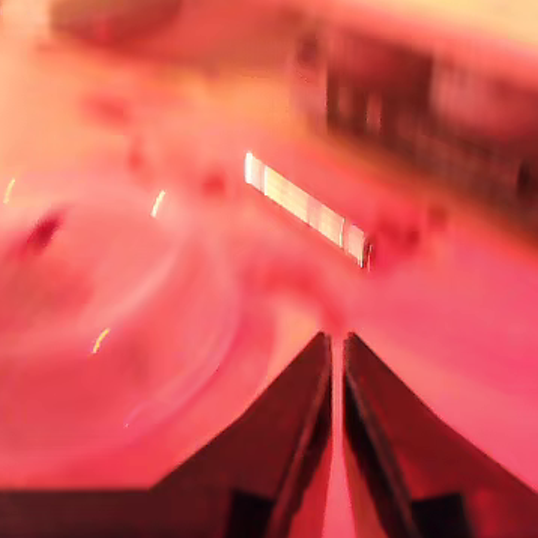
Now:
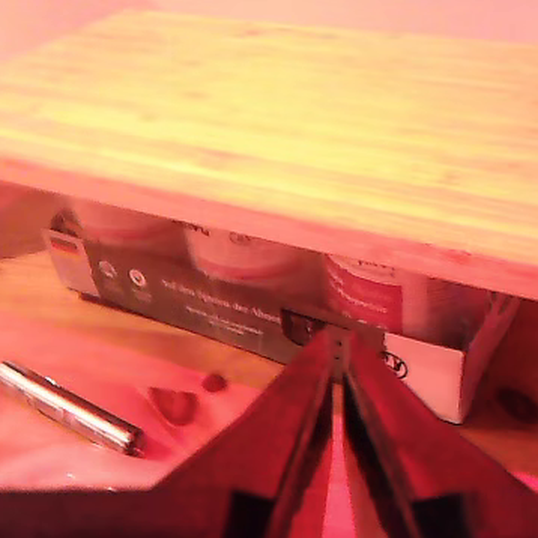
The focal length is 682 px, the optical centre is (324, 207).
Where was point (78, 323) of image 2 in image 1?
[307, 146]
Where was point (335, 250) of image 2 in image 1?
out of view
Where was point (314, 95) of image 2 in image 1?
out of view
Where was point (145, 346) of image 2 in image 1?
[369, 177]
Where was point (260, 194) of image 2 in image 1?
out of view
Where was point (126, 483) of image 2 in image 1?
[359, 288]
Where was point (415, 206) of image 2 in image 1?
out of view
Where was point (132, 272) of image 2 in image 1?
[369, 106]
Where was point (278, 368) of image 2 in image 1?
[498, 222]
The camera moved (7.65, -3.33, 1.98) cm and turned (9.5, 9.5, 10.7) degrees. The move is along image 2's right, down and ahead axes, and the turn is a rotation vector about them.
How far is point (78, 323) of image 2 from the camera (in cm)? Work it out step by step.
Match in image 1: (307, 146)
Lens distortion: small
Corrected for the turn = (307, 146) rotated by (-9.5, -9.5, -10.7) degrees = (192, 274)
Disparity in x = 192 − 78 = 114 px
Pixels from centre = 192 − 324 = -132 px
Depth = (focal length × move right − pixels from centre × move ahead) / disparity = (682 × 7.65 − (-132) × 1.98) / 114 = (5217.3 − (-261.36)) / 114 = 5478.66 / 114 = 48.1 cm
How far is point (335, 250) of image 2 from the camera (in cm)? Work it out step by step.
Match in image 1: out of view, so can't triangulate
Estimated depth ≈ 32.6 cm
